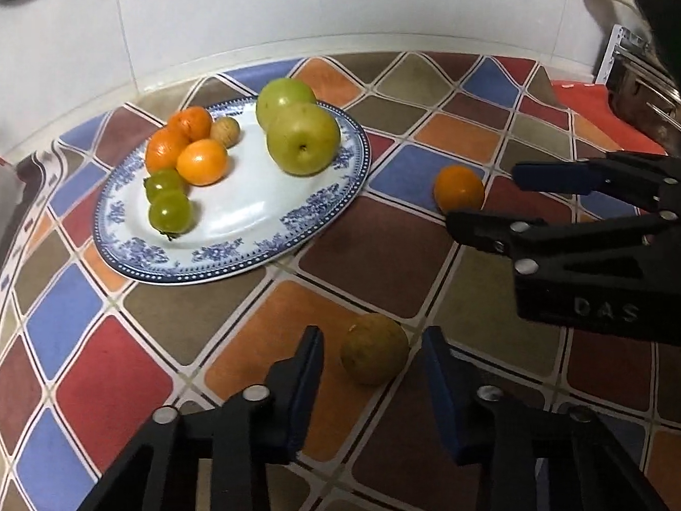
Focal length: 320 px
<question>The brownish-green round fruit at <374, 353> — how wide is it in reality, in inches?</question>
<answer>1.0in.</answer>
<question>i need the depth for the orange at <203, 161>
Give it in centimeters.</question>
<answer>18.3cm.</answer>
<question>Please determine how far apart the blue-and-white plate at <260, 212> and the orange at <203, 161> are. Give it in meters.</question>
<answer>0.059m.</answer>
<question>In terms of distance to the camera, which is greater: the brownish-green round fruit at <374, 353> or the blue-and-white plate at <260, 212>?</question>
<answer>The blue-and-white plate.</answer>
